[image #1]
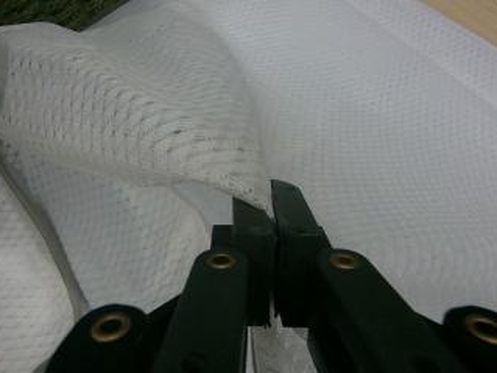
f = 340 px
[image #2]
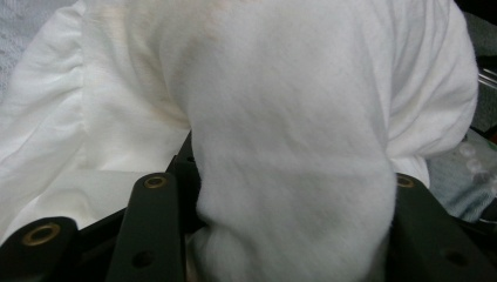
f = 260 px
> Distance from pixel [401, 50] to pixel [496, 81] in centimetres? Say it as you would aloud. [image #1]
eight centimetres
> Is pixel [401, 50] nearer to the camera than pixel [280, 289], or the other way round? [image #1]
pixel [280, 289]
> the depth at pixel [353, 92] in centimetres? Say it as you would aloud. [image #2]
six centimetres
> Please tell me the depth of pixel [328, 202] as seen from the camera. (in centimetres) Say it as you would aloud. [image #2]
six centimetres
